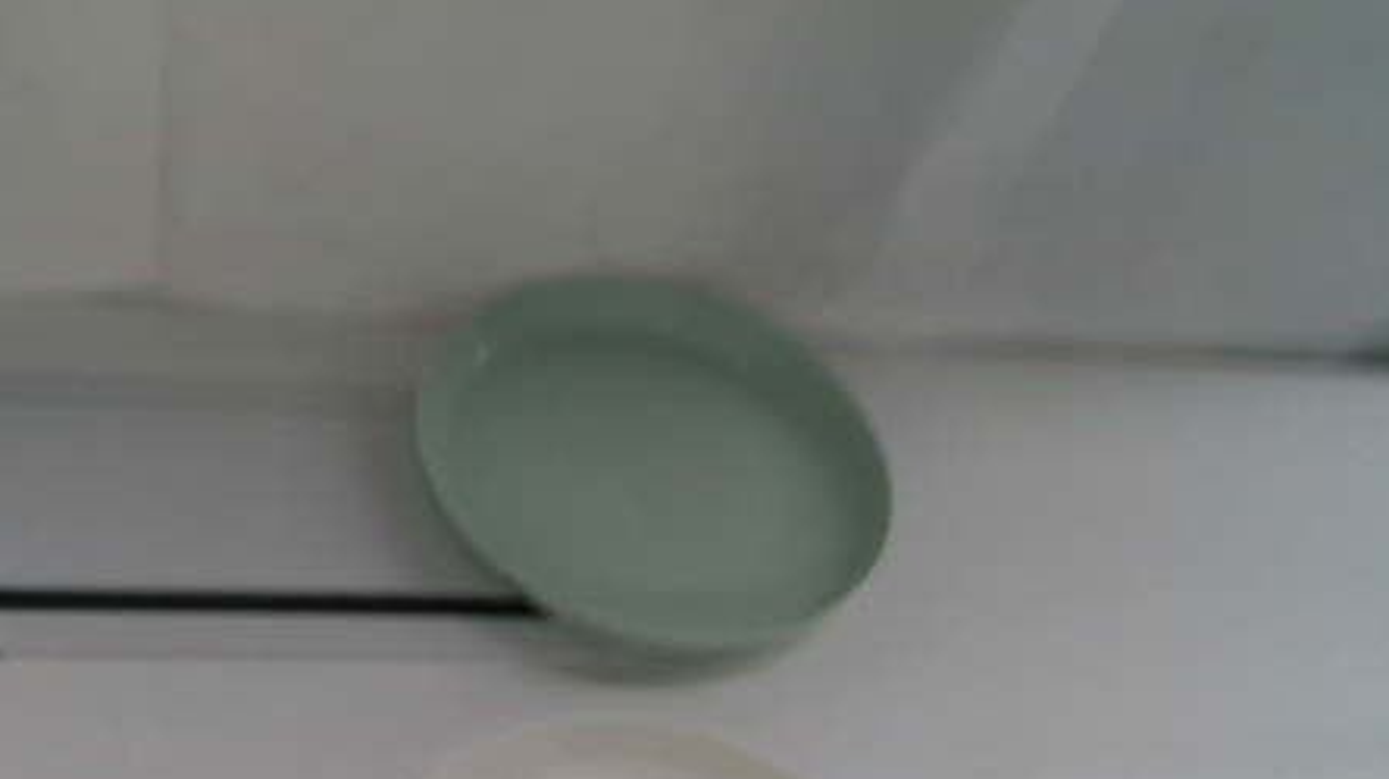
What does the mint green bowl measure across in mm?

184 millimeters, roughly.

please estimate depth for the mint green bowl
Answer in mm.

Looks like 567 millimeters.

